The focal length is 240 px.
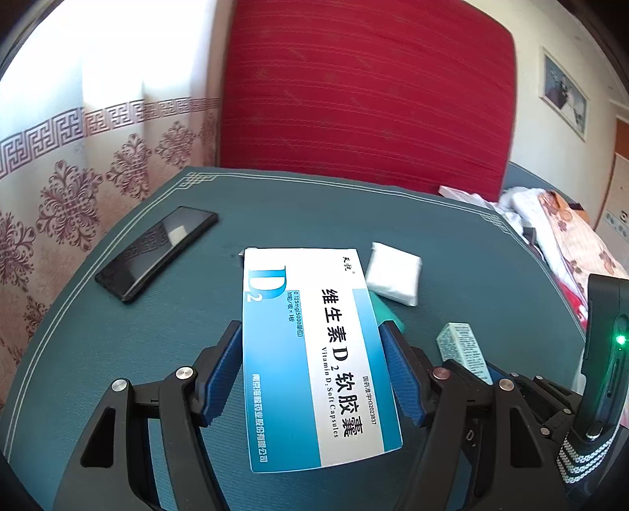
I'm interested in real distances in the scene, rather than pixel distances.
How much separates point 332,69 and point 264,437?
118.9cm

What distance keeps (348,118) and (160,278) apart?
1051 millimetres

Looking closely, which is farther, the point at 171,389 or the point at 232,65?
the point at 232,65

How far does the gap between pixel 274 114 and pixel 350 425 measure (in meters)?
1.116

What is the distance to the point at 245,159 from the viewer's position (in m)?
1.015

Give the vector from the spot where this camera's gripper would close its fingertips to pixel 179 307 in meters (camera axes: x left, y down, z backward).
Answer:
(0.109, 0.003, -0.051)

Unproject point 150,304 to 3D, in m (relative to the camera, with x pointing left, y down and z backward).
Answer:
(0.139, 0.037, -0.177)

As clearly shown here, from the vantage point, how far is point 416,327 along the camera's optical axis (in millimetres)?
192

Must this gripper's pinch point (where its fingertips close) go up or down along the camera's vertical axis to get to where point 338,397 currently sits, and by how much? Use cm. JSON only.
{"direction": "down", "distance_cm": 1.8}

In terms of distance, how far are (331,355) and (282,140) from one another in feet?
3.512

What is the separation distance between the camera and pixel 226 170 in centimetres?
46.1

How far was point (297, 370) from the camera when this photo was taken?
8.9 centimetres

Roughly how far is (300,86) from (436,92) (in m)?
0.686

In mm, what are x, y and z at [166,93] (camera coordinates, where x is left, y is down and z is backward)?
(369, -439, -429)

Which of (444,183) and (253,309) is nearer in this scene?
(253,309)

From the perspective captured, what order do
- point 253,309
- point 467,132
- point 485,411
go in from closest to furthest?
point 485,411 < point 253,309 < point 467,132

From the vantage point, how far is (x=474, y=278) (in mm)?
256

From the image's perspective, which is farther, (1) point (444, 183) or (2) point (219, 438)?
(1) point (444, 183)

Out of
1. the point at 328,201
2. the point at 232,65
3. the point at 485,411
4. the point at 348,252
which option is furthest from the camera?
the point at 232,65

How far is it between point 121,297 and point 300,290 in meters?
0.176

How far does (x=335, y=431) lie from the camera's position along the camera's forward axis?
0.074 m

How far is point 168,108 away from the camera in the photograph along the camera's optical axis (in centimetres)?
45.7

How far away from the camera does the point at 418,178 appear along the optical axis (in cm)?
111.1

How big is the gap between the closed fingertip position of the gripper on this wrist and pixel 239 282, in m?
0.106

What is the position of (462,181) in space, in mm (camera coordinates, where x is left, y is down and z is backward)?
(-884, -470, -1126)

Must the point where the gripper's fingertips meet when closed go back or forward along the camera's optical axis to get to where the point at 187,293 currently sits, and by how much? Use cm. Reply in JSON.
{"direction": "forward", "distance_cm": 6.4}

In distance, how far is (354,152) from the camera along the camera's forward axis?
1.032 m
